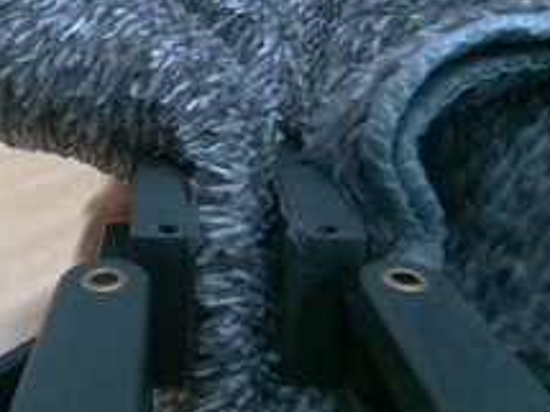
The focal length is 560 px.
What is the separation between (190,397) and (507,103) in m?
0.08

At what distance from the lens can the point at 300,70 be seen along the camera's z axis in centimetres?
12.5

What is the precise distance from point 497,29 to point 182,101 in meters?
0.06

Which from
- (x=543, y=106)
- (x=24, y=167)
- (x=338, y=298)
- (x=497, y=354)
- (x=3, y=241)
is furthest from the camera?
(x=24, y=167)

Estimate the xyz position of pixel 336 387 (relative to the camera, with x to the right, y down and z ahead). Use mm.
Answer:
(9, 29, 92)

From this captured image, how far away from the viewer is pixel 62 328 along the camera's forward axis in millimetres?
63

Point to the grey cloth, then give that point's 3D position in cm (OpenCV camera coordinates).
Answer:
(236, 244), at (-0.7, 0.7, 9.7)

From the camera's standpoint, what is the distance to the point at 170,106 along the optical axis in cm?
10.1

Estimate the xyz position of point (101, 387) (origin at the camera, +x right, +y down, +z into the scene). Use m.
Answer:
(-0.018, 0.019, 0.056)

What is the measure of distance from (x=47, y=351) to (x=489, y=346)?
0.165 ft

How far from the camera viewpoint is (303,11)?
0.440 feet

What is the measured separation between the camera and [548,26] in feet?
0.33

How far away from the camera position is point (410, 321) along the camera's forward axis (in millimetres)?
72

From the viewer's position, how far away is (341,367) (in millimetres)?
89

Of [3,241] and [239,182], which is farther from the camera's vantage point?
[3,241]

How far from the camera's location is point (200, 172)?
0.327 ft

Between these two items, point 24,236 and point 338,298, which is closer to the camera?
point 338,298

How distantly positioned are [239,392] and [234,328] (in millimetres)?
11
